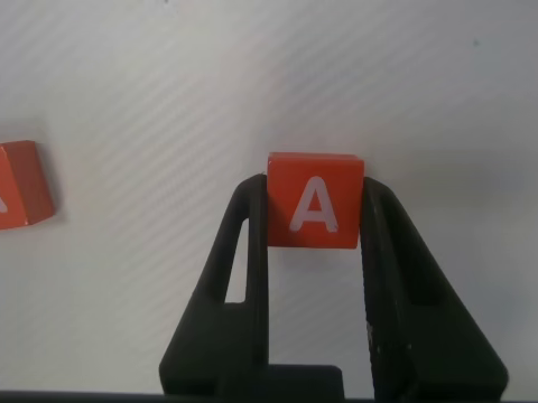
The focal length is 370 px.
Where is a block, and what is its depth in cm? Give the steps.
Location: (314, 183)
Edges: (313, 247), (316, 153)
Span in the image = sqrt((316 - 313)^2 + (247 - 153)^2) = 94 px
Physical span: about 3.0 cm
Depth = focal length * physical span / span in the image = 370 * 3.0 / 94 = 11.8 cm
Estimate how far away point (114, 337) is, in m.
0.15
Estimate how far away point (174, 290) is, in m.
0.14
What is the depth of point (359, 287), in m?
0.14
